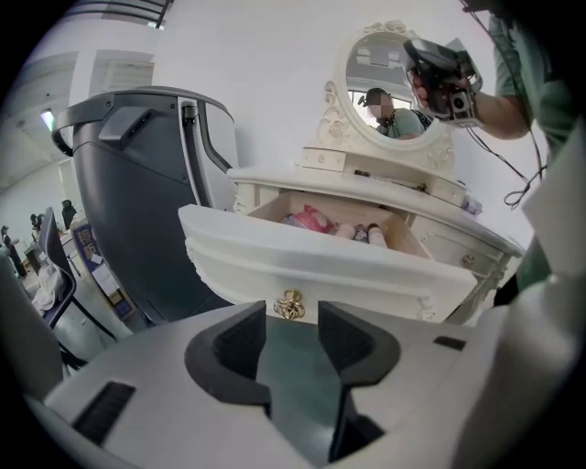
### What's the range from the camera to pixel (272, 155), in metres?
0.699

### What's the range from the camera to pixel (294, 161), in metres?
0.673

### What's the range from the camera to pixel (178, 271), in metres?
0.398

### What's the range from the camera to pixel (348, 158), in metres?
0.510

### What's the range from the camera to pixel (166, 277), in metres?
0.360

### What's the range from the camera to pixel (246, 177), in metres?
0.336

